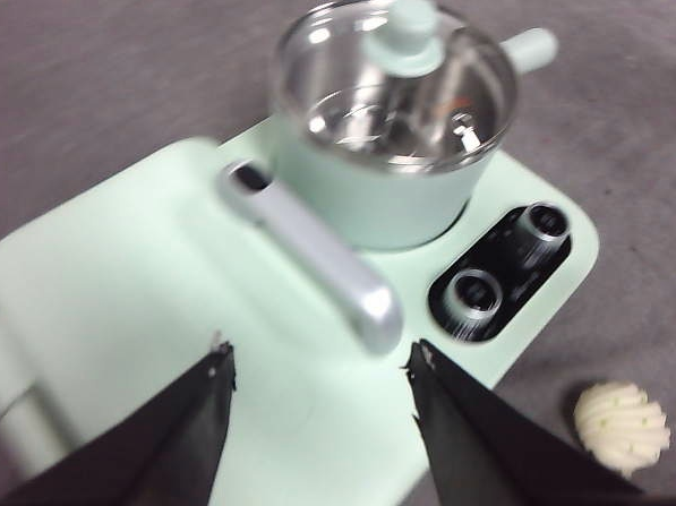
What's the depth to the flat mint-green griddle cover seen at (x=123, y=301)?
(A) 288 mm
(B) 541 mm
(A) 288 mm
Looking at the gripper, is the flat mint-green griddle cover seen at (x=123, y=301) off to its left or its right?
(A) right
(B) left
(B) left
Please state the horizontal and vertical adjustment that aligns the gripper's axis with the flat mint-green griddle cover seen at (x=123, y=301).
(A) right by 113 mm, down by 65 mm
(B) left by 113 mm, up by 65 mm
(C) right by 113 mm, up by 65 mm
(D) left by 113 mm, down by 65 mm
(D) left by 113 mm, down by 65 mm
